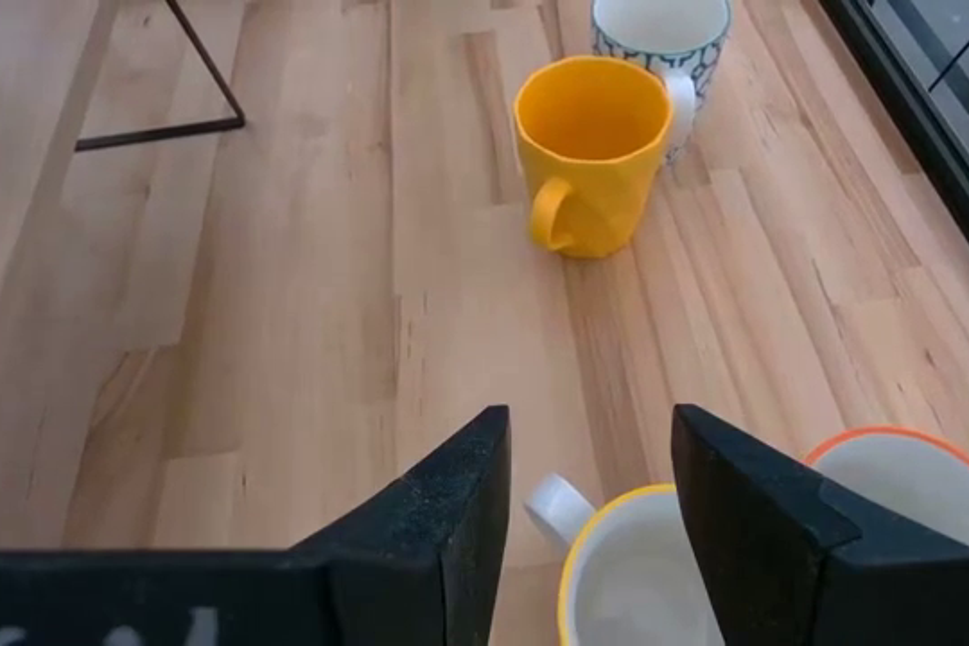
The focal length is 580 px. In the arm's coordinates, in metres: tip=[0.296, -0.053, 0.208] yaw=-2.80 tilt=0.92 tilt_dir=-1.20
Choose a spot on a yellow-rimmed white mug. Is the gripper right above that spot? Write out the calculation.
Yellow-rimmed white mug: pixel (632, 593)
Where the gripper would land: (589, 546)
Error right in the picture ≈ 0.019 m
Error up in the picture ≈ -0.008 m
Picture right, in the arm's axes = (cos(yaw), sin(yaw)) = (cos(-2.80), sin(-2.80)) = (-0.942, -0.335)
Picture up, in the arm's axes = (-sin(yaw), cos(yaw)) = (0.335, -0.942)
Move = error right × picture right + error up × picture up = 0.019 × (-0.942, -0.335) + (-0.008) × (0.335, -0.942) = (-0.021, 0.001) m
Target = tip + move = (0.296, -0.053) + (-0.021, 0.001) = (0.275, -0.052) m
Distance to move = √((-0.021)² + 0.001²) = 0.021 m
Lined up (within 0.02 m)? 0.021 ≥ 0.02, so no
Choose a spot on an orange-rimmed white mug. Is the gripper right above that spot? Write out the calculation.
Orange-rimmed white mug: pixel (892, 463)
Where the gripper would land: (589, 546)
Error right in the picture ≈ 0.121 m
Error up in the picture ≈ 0.032 m
Picture right, in the arm's axes = (cos(yaw), sin(yaw)) = (cos(-2.80), sin(-2.80)) = (-0.942, -0.335)
Picture up, in the arm's axes = (-sin(yaw), cos(yaw)) = (0.335, -0.942)
Move = error right × picture right + error up × picture up = 0.121 × (-0.942, -0.335) + 0.032 × (0.335, -0.942) = (-0.103, -0.071) m
Target = tip + move = (0.296, -0.053) + (-0.103, -0.071) = (0.193, -0.124) m
Distance to move = √((-0.103)² + (-0.071)²) = 0.125 m
Lined up (within 0.02 m)? 0.125 ≥ 0.02, so no
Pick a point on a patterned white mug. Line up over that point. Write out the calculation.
Patterned white mug: pixel (664, 34)
Where the gripper would land: (589, 546)
Error right in the picture ≈ 0.056 m
Error up in the picture ≈ 0.297 m
Picture right, in the arm's axes = (cos(yaw), sin(yaw)) = (cos(-2.80), sin(-2.80)) = (-0.942, -0.335)
Picture up, in the arm's axes = (-sin(yaw), cos(yaw)) = (0.335, -0.942)
Move = error right × picture right + error up × picture up = 0.056 × (-0.942, -0.335) + 0.297 × (0.335, -0.942) = (0.047, -0.299) m
Target = tip + move = (0.296, -0.053) + (0.047, -0.299) = (0.343, -0.352) m
Distance to move = √(0.047² + (-0.299)²) = 0.303 m
Lined up already (within 0.02 m)? 0.303 ≥ 0.02, so no
